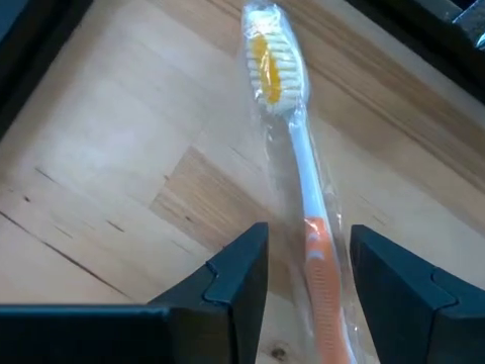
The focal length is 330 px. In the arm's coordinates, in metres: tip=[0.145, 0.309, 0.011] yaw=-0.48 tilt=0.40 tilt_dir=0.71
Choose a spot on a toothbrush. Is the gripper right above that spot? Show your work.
Toothbrush: at (305, 192)
Going straight down, the gripper lands at: (308, 242)
Error right in the picture ≈ -0.003 m
Error up in the picture ≈ 0.017 m
Picture right, in the arm's axes = (cos(yaw), sin(yaw)) = (cos(-0.48), sin(-0.48)) = (0.887, -0.462)
Picture up, in the arm's axes = (-sin(yaw), cos(yaw)) = (0.462, 0.887)
Move = error right × picture right + error up × picture up = -0.003 × (0.887, -0.462) + 0.017 × (0.462, 0.887) = (0.005, 0.016) m
New position = tip + move = (0.145, 0.309) + (0.005, 0.016) = (0.150, 0.325) m
Length of the move = √(0.005² + 0.016²) = 0.017 m
Lined up (within 0.02 m)? 0.017 < 0.02, so yes
